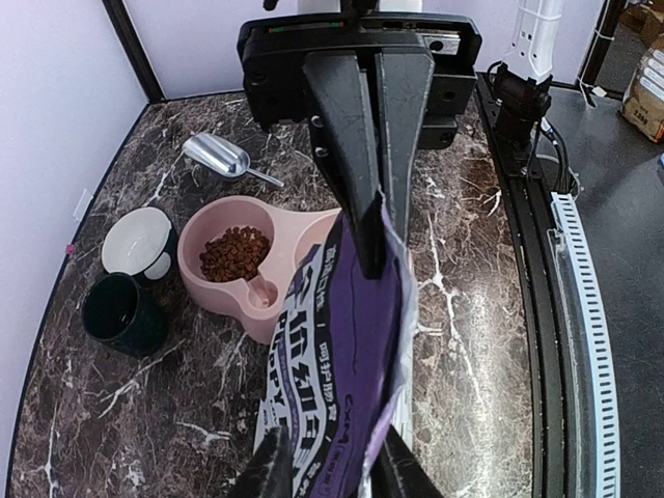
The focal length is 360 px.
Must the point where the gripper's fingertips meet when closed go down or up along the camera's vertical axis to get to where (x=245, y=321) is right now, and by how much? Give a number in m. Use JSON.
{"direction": "down", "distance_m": 0.026}

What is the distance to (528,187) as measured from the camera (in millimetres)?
484

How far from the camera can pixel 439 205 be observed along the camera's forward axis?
0.484 metres

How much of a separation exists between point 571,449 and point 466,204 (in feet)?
1.169

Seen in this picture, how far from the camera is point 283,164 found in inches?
21.88

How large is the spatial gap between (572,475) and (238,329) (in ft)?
1.449

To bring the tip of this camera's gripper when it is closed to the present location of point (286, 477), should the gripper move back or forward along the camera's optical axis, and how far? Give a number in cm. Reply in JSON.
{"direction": "back", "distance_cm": 2.5}

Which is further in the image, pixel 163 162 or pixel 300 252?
pixel 163 162

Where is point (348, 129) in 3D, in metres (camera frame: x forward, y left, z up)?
(0.112, -0.008, 0.040)

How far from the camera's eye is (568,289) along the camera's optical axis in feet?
1.294

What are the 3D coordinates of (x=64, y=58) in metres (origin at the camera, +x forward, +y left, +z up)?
(0.469, 0.478, 0.355)

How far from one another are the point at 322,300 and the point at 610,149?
0.692 meters

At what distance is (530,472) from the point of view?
294 mm

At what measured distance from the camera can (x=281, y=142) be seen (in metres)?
0.582

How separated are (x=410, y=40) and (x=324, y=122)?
0.160 feet

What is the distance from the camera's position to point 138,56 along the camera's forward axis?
65.8cm

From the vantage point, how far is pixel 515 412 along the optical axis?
13.09 inches

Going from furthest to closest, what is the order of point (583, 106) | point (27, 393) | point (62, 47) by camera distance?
point (583, 106)
point (62, 47)
point (27, 393)

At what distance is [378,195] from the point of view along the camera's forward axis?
111 mm

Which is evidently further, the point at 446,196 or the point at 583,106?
the point at 583,106

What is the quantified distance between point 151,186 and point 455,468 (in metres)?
0.615

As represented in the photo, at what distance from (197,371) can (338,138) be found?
37.3cm

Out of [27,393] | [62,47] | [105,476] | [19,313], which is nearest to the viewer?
[105,476]

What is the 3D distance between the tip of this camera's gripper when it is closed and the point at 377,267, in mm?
55

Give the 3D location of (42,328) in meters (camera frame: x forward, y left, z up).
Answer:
(0.458, 0.472, -0.130)

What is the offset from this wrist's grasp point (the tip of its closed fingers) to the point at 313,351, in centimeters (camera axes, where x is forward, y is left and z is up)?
(6.3, 0.7, 0.9)

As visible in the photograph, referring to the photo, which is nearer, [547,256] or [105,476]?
[105,476]
